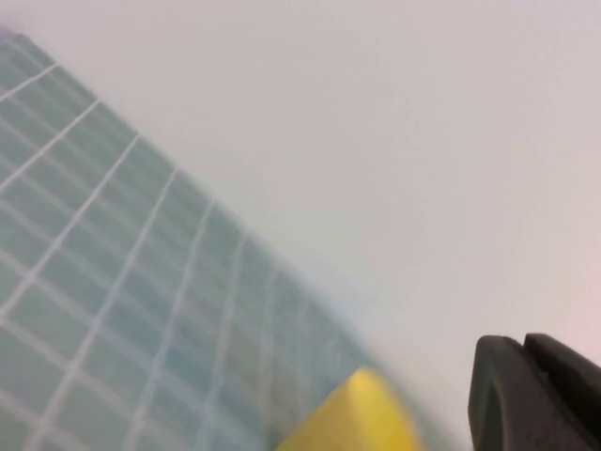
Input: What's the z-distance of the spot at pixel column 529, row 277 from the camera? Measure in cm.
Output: The spot at pixel column 529, row 277 sits about 65 centimeters away.
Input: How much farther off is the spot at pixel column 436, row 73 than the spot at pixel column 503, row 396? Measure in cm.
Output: That's about 45 centimeters.
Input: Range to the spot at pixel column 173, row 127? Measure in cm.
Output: Approximately 57 centimeters.
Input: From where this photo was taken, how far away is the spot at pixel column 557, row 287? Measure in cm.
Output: Roughly 65 centimeters from the viewpoint.
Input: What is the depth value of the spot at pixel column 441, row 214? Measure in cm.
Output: It's 61 centimeters away.
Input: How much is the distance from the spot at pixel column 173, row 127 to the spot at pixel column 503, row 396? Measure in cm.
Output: They're about 52 centimeters apart.
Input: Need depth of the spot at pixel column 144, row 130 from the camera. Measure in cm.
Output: Roughly 57 centimeters.
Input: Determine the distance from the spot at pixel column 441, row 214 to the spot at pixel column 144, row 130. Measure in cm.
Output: Somewhere around 32 centimeters.
